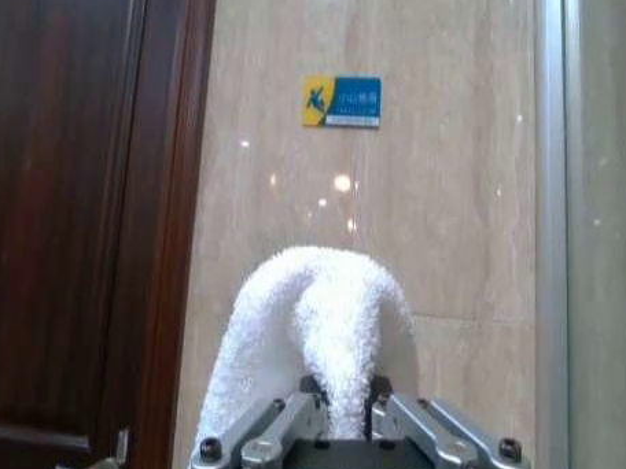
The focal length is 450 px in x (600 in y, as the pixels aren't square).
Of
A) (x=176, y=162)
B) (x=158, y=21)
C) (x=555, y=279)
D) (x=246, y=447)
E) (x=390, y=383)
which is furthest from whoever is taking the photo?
(x=158, y=21)

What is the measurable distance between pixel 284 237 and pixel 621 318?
0.480 m

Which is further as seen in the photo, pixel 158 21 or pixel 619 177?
pixel 158 21

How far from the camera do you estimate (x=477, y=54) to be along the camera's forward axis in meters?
0.684

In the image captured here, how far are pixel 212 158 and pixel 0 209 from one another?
463mm

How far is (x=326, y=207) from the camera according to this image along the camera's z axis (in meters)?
0.675

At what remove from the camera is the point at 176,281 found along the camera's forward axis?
0.671 m

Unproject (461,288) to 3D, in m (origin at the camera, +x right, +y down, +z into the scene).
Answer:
(0.216, 0.059, 0.633)

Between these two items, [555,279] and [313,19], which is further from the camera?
[313,19]

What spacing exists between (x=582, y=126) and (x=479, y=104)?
146 mm

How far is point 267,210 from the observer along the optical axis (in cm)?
68.6

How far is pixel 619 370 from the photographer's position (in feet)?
1.901

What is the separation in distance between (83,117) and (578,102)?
33.96 inches

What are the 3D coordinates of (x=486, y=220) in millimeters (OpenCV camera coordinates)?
(257, -15, 645)

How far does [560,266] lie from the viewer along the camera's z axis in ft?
1.983

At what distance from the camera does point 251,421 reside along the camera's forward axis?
0.477 feet

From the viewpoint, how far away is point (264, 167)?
697 millimetres

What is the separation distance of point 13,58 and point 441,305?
35.45 inches

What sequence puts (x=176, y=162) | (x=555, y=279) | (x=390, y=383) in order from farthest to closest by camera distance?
(x=176, y=162)
(x=555, y=279)
(x=390, y=383)

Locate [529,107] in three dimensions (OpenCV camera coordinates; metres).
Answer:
(0.328, -0.144, 0.662)

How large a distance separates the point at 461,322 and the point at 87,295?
0.647 meters

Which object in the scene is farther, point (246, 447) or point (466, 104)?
point (466, 104)

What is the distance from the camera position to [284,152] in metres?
0.696
